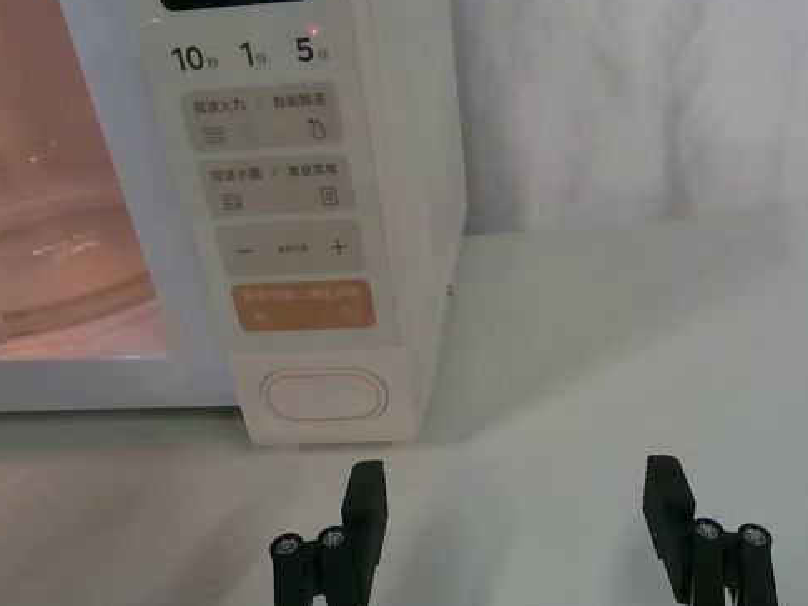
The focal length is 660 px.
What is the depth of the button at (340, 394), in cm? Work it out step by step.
True span ≈ 5.6 cm
Endpoints: (261, 394), (386, 394)
Apparent span = 386 - 261 = 125 px
Depth = focal length * true span / apparent span = 660 * 5.6 / 125 = 29.6 cm
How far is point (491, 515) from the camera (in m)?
0.277
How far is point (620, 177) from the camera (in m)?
0.608
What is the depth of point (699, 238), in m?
0.509
